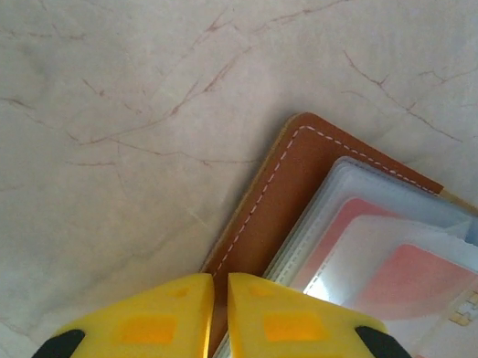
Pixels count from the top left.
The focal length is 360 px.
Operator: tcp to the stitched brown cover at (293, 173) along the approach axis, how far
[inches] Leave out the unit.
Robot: 0.3
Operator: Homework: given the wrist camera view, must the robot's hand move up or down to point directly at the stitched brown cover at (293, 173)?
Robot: up
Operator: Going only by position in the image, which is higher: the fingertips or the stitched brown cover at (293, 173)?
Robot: the stitched brown cover at (293, 173)
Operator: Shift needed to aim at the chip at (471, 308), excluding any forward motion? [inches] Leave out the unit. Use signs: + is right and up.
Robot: [+2.7, -0.3]
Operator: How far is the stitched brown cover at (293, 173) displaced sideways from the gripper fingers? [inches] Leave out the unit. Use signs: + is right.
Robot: +0.7
